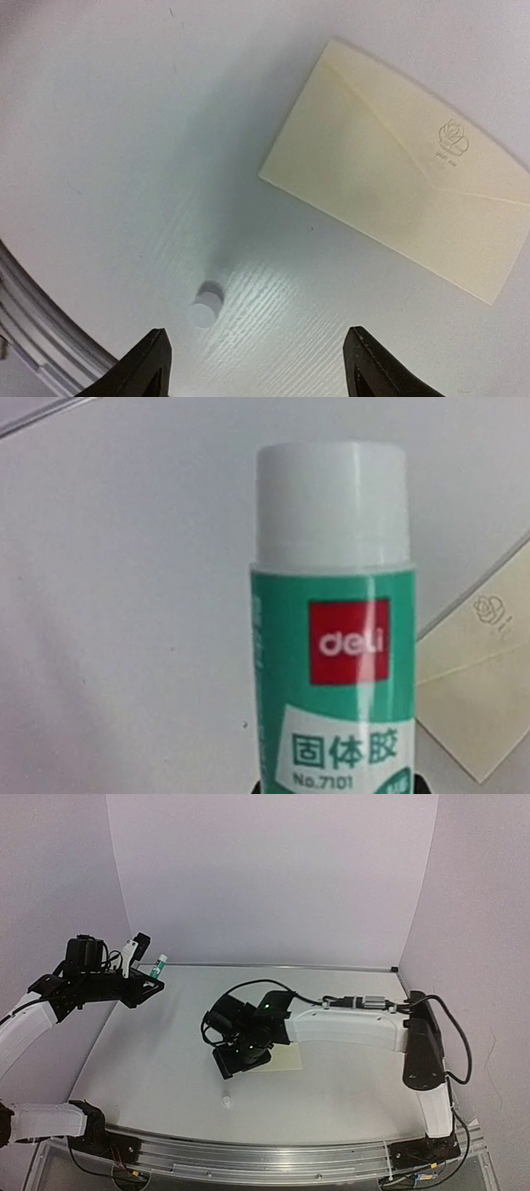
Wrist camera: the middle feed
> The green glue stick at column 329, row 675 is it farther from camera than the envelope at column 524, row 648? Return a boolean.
False
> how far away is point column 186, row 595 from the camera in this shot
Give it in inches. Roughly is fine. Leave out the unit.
17
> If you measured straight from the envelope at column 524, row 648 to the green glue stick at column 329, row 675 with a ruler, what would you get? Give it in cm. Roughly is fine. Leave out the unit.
40
